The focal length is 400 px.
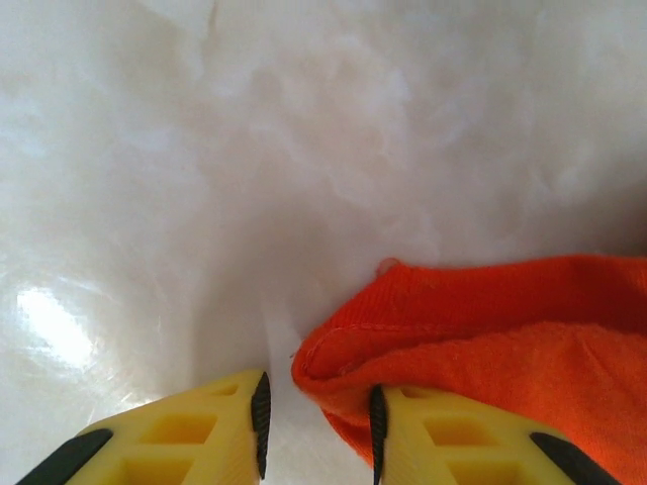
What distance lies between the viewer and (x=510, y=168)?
0.096m

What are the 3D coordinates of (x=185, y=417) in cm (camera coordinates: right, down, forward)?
(-2.4, 3.1, 7.1)

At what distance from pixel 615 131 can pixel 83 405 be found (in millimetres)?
145

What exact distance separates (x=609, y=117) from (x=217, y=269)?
0.337ft

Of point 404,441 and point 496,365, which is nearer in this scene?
point 404,441

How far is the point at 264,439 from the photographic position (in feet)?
0.289

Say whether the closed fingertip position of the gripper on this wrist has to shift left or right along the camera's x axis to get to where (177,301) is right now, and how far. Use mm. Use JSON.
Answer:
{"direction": "left", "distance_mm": 32}

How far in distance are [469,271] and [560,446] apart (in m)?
0.042

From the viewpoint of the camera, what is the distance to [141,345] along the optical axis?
0.296 ft

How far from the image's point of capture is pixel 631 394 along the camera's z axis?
9.1 cm

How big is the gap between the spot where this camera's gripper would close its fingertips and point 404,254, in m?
0.038

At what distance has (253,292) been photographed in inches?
3.62

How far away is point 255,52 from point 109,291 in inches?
2.39

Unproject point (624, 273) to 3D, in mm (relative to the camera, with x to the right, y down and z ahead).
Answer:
(69, 6, 89)

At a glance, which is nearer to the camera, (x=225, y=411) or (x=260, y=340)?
(x=225, y=411)

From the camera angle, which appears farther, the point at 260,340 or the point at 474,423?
the point at 260,340

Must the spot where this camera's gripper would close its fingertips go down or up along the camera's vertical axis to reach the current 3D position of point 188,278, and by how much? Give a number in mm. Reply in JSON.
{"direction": "up", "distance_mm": 27}

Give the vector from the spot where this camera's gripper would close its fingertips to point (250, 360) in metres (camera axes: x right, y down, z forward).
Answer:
(-0.017, -0.007, 0.001)

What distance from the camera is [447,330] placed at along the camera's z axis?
9.1cm

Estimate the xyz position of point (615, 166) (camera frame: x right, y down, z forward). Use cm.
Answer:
(7.6, -2.0, 10.1)

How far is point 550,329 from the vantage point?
9.0 cm

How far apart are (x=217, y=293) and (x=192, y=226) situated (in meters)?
0.016

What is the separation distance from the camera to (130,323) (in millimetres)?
89

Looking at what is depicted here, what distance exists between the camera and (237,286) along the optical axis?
0.091 metres

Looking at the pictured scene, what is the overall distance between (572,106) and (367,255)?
6.2 cm
